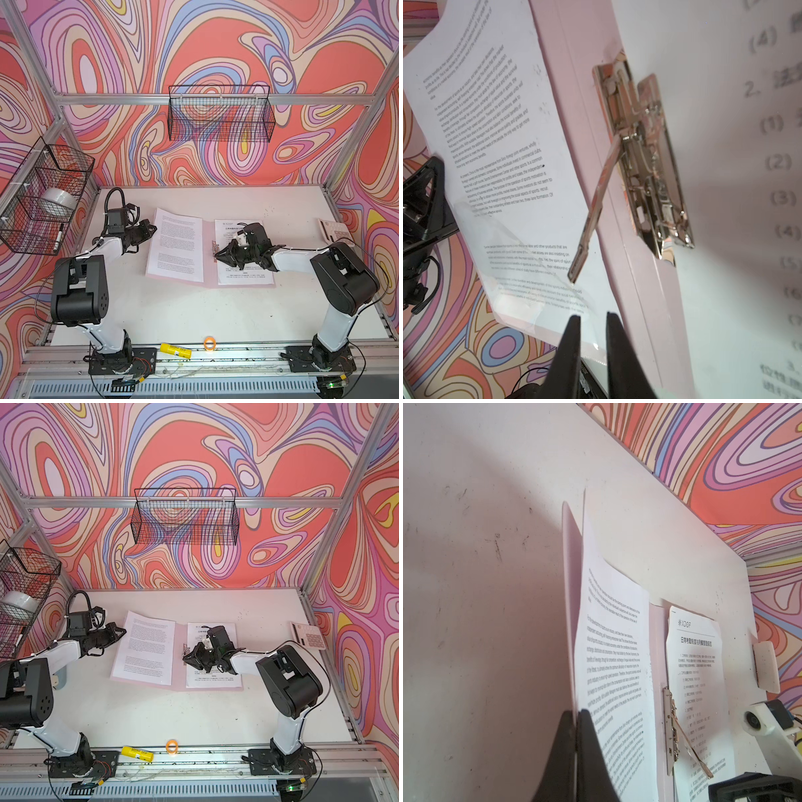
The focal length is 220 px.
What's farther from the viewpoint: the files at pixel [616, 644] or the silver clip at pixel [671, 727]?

The silver clip

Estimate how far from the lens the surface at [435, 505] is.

Approx. 140 mm

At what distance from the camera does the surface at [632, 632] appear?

Approx. 264 mm

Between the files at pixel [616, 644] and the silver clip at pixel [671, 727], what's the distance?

Approx. 174 mm

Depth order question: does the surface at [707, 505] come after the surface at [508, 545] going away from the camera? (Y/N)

Y

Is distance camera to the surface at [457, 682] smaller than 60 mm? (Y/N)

N

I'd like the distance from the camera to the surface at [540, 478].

Approx. 213 mm

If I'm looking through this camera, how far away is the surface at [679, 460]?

Approx. 425 mm

